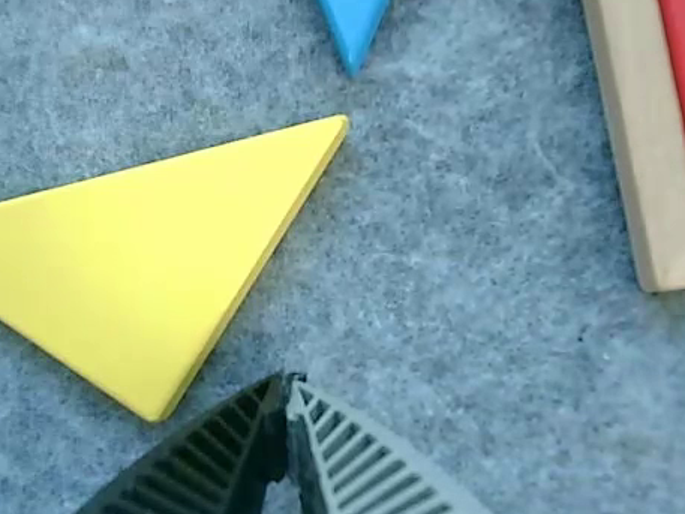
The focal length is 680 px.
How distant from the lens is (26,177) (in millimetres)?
135

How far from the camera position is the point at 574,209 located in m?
0.128

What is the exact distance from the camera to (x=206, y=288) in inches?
4.78

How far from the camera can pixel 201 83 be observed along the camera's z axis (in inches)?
5.31

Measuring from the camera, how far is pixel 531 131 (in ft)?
0.427

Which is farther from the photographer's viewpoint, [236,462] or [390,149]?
[390,149]

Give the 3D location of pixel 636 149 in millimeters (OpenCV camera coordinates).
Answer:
(50, -18, 120)

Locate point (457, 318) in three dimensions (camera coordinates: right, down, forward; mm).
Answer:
(21, 11, 127)

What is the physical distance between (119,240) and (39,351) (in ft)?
0.096

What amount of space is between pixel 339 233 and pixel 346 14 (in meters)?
0.040

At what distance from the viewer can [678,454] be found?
0.122 metres

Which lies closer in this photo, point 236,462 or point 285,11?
point 236,462

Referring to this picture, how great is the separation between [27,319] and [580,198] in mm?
105

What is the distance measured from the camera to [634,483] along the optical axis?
122mm

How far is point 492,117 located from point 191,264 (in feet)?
0.206

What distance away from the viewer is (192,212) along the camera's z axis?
12.4 centimetres

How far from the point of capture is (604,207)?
0.128 metres

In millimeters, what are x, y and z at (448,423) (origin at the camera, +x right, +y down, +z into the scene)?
(20, 31, 125)

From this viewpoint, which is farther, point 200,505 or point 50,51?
point 50,51

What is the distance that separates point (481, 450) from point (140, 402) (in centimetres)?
6.3

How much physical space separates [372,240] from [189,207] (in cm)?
3.5
